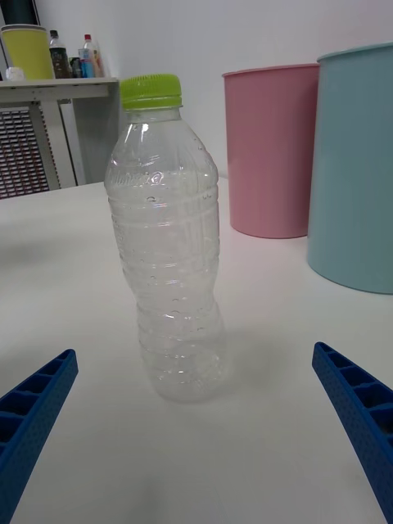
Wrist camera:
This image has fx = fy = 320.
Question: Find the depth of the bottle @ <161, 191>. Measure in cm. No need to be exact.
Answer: 16

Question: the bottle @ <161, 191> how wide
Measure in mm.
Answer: 59

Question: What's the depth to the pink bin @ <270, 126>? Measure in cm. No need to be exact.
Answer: 41

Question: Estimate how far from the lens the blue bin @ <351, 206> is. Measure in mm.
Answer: 310

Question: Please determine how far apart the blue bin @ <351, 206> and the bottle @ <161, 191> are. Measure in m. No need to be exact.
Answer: 0.23

